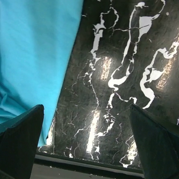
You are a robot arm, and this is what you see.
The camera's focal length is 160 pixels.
Input: What is the lateral distance, with direction, from the gripper tips to the t-shirt @ (17, 41) (m)? Use signs: + is right.
Output: -0.080
Input: How far ahead, along the approach direction, is the t-shirt @ (17, 41) from the gripper fingers (m)?
Output: 0.079
